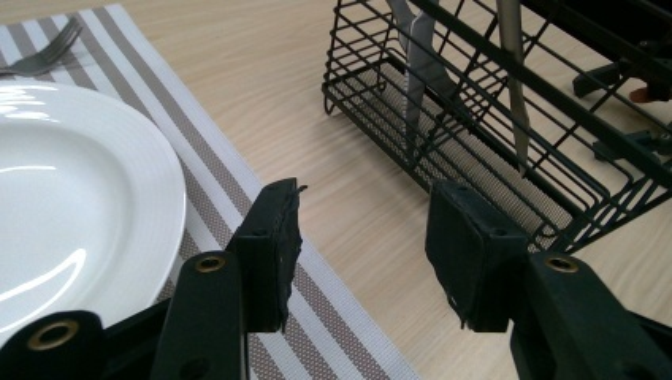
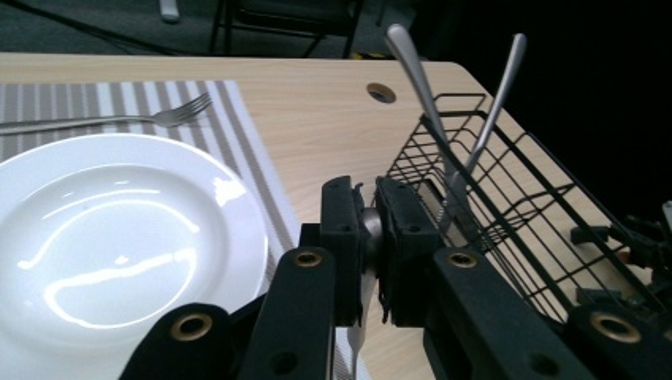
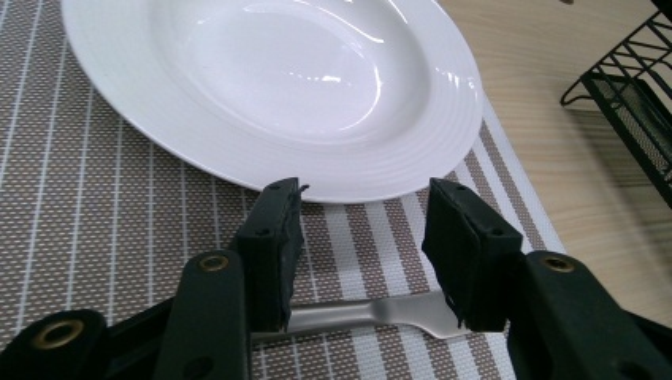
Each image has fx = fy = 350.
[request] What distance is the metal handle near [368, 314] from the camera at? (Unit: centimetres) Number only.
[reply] 15.0
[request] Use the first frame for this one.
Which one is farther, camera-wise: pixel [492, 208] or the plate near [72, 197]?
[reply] plate near [72, 197]
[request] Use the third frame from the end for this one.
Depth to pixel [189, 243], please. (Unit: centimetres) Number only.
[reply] 21.7
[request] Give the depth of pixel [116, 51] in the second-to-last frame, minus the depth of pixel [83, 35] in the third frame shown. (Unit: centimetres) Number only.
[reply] 124.2
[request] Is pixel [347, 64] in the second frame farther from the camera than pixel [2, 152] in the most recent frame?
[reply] yes
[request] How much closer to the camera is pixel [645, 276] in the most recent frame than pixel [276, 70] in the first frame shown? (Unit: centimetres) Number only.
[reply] 9.6
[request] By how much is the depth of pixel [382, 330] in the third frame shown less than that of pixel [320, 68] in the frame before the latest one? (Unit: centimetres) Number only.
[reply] 36.9
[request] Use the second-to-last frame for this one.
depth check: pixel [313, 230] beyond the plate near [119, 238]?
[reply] no
